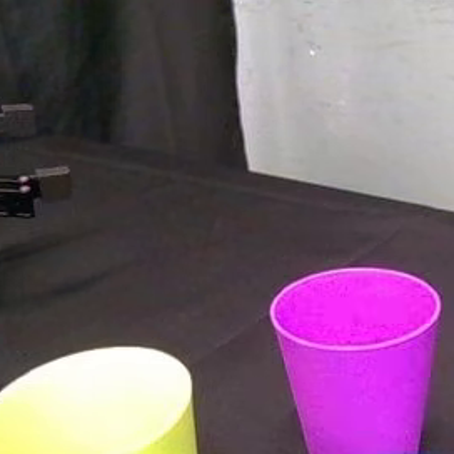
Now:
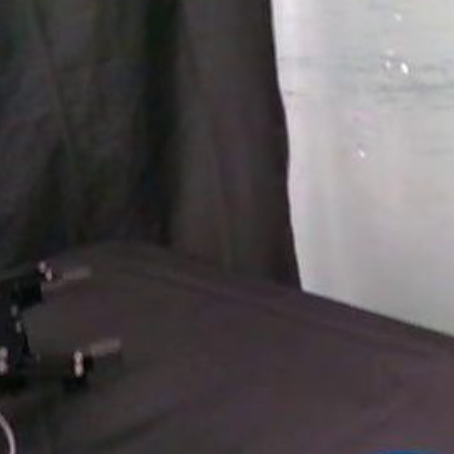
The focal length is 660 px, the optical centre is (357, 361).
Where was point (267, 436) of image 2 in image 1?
[226, 283]
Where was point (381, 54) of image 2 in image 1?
out of view
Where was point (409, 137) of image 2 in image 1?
[361, 31]
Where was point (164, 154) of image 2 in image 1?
[103, 46]
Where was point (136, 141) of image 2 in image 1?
[72, 28]
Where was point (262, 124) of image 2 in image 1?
[208, 15]
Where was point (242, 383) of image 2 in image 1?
[197, 243]
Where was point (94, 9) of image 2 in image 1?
out of view
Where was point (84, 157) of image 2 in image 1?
[16, 41]
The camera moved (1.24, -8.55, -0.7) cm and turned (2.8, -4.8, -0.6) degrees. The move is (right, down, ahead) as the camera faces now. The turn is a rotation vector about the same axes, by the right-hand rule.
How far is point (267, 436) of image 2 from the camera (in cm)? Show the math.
In image 1: (226, 283)
Lens distortion: small
With the camera's turn undone = (226, 283) rotated by (-2.8, 4.8, 0.6) degrees = (284, 315)
Shift in y = 315 − 436 = -121 px
Pixels from centre = 315 − 361 = -46 px
Depth = (focal length × move down − pixels from centre × move ahead) / shift = (660 × (-8.55) − (-46) × (-0.7)) / (-121) = (-5643 − 32.2) / (-121) = -5675.2 / (-121) = 46.9 cm
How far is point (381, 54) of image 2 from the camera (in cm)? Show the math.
In image 1: out of view, so can't triangulate
Estimated depth ≈ 82.2 cm
